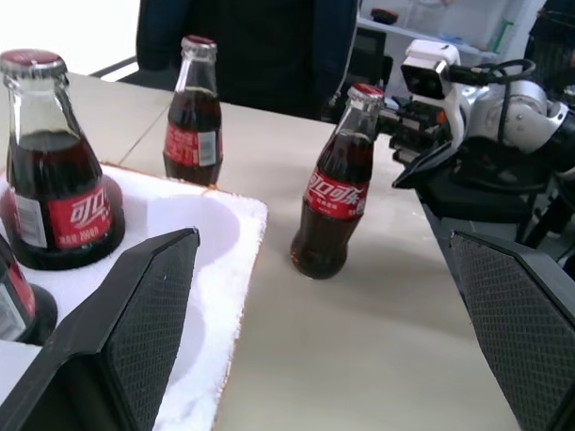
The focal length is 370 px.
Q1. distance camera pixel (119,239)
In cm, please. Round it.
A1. Roughly 25 cm from the viewpoint.

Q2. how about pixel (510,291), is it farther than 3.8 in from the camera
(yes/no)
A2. No.

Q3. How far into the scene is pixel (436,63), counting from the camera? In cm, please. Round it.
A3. Around 31 cm.

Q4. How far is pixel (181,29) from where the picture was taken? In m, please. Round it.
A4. About 0.81 m.

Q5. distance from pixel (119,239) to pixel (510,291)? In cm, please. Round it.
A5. The distance is about 24 cm.

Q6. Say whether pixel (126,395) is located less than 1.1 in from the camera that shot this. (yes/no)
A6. No.

